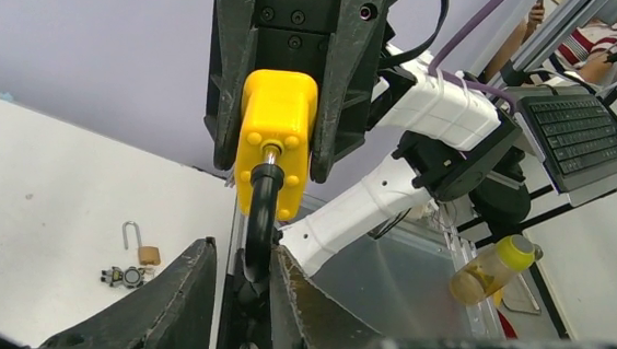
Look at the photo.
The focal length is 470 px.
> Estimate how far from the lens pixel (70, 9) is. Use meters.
approx. 0.717 meters
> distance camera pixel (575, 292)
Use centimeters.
approx. 252.0 centimeters
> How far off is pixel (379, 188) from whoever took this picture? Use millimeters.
approx. 595 millimeters
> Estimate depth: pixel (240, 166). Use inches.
approx. 6.6 inches
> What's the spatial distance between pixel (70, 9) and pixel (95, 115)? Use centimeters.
approx. 19.6 centimeters
